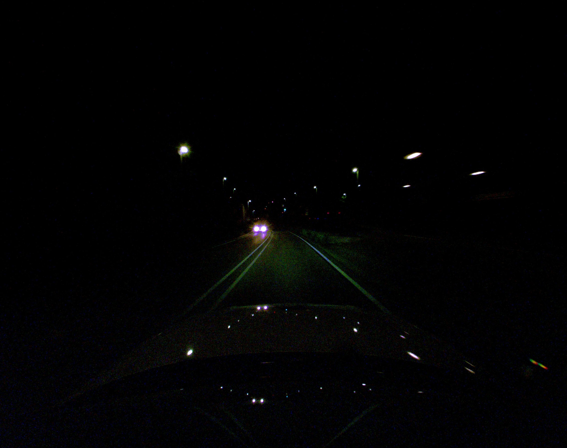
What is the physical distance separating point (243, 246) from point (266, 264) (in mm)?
6663

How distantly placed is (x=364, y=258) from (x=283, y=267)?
2.99 m

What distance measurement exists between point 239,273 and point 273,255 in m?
3.55

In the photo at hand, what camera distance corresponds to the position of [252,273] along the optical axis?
6.62 meters

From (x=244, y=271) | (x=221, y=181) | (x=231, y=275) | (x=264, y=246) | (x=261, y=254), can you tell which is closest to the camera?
(x=231, y=275)

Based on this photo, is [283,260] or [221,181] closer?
[283,260]

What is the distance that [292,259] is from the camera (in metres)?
8.87

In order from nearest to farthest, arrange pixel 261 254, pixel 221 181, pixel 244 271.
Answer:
1. pixel 244 271
2. pixel 261 254
3. pixel 221 181

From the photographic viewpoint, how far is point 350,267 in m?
7.01

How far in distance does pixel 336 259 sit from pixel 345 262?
124 centimetres

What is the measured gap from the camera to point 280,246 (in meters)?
14.0

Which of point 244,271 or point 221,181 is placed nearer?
point 244,271

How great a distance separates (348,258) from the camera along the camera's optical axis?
817 cm

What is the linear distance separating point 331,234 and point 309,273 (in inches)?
340

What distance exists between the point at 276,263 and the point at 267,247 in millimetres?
5449

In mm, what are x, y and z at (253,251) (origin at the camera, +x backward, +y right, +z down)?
(-11785, -1907, 1567)

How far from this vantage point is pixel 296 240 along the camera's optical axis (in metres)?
18.8

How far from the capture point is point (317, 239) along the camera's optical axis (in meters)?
17.0

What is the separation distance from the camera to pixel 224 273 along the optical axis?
262 inches

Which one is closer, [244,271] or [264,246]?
[244,271]

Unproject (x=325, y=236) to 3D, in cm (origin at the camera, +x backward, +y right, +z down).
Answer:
(-1527, 277, 96)

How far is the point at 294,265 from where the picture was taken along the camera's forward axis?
301 inches

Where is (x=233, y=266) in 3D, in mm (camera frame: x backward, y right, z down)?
(-7775, -1966, 1565)
